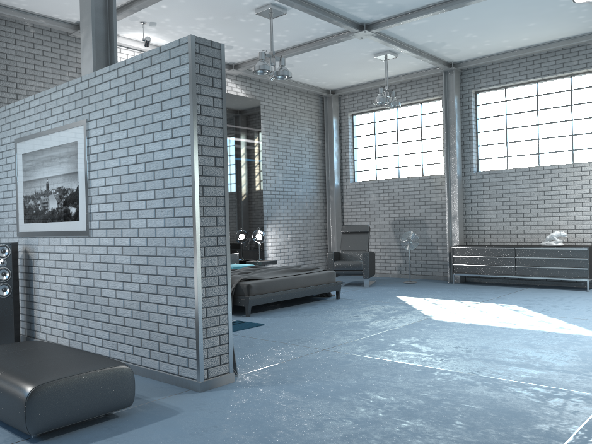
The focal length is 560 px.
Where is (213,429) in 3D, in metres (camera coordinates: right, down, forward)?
(-0.47, 1.18, 3.19)

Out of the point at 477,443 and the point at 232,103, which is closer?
the point at 477,443

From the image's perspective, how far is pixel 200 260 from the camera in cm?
393

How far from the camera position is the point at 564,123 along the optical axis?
9.30m

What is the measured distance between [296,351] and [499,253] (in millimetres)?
5518

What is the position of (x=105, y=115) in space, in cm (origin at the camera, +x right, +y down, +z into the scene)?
(-159, -89, 469)

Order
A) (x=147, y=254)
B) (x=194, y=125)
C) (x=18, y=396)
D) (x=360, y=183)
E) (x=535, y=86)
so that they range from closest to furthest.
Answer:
(x=18, y=396)
(x=194, y=125)
(x=147, y=254)
(x=535, y=86)
(x=360, y=183)

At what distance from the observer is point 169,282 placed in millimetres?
4142

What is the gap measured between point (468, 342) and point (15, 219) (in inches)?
187

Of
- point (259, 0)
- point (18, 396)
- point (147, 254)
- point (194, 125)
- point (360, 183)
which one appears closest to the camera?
point (18, 396)

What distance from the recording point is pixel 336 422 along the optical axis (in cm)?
324

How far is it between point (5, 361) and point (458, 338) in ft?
12.7

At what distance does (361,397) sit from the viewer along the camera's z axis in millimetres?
3696

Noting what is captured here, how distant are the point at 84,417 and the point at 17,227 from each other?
10.7 ft

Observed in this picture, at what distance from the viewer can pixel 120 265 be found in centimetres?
458

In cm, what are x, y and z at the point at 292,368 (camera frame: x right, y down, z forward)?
(-3, 117, 449)

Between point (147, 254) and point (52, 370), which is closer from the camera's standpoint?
point (52, 370)

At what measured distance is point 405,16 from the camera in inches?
301

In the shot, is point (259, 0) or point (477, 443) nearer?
point (477, 443)

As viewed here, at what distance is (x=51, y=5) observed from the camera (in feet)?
23.5

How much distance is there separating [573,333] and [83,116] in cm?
505

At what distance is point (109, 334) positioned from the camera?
15.5 feet

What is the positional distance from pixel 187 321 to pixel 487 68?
26.5 ft
